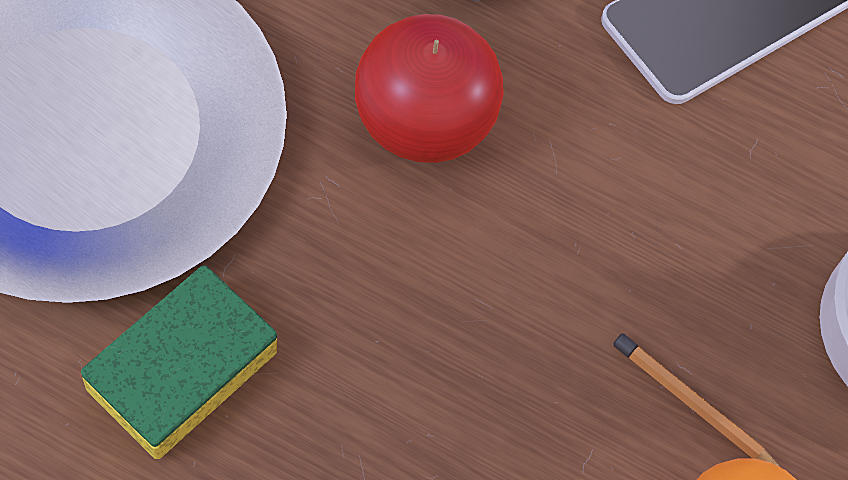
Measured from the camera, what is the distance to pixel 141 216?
0.90 metres

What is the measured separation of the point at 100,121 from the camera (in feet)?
3.03

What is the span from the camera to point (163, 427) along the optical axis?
82.3 cm

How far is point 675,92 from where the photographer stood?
957 mm

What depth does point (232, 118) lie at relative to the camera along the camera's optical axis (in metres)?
0.92

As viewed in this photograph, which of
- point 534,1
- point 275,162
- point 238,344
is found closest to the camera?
point 238,344

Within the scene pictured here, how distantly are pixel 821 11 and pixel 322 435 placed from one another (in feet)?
1.33

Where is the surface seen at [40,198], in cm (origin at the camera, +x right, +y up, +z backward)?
(-21.1, 2.3, -89.9)

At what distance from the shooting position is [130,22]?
95.0 centimetres

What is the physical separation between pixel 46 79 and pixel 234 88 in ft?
0.35

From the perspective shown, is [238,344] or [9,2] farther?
[9,2]

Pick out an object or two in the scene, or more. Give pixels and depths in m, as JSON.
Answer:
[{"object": "pencil", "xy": [691, 399], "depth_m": 0.873}]

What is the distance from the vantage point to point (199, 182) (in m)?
0.91

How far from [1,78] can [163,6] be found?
101 millimetres

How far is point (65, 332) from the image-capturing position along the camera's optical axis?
87.0cm

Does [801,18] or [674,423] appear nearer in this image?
[674,423]

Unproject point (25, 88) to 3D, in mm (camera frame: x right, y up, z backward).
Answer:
(-227, 86, -928)

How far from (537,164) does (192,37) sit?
0.21m
